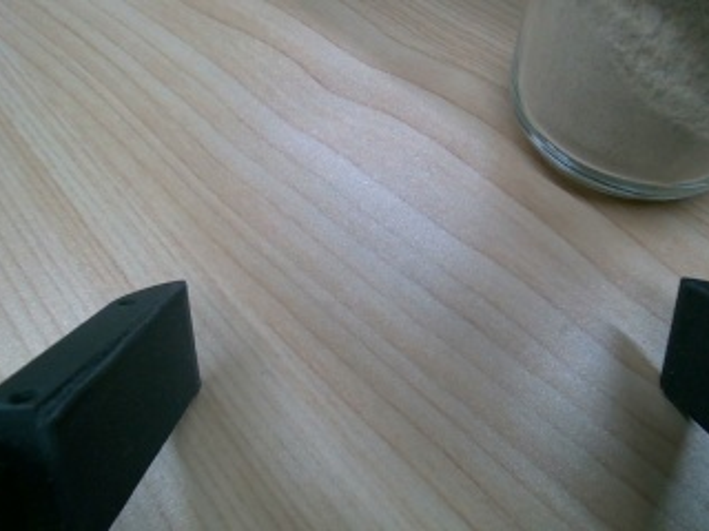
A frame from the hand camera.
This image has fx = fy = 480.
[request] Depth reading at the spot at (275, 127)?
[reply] ~148 mm.
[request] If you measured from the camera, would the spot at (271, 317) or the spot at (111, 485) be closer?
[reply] The spot at (111, 485).
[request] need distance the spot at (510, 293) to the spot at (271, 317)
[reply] ~60 mm.
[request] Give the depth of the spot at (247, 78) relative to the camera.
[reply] ~159 mm.
